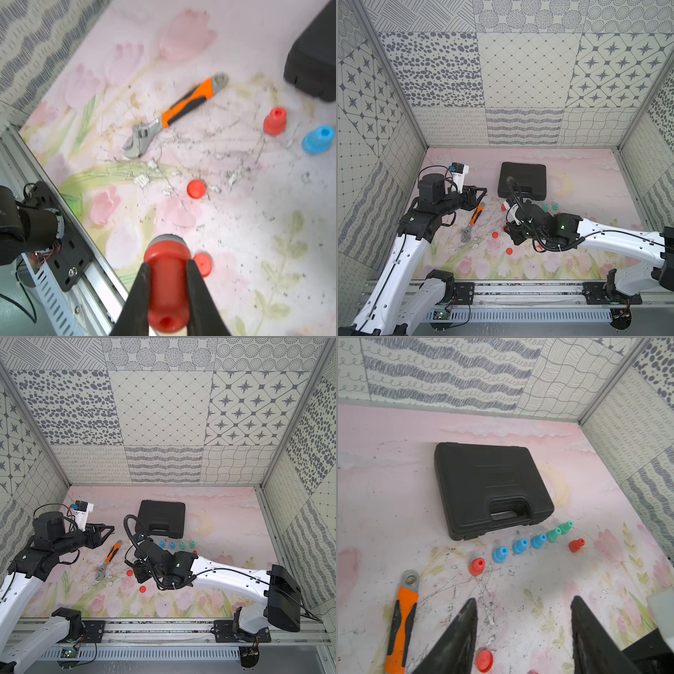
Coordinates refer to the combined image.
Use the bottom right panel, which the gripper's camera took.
How do I reposition the tool tip sideways and up or down so it's aimed at the red cap at <484, 660>? Answer in cm.
Left 6.3 cm, down 25.2 cm.

remaining gripper advance to the red cap at <484, 660>? Answer in cm.
~9.6 cm.

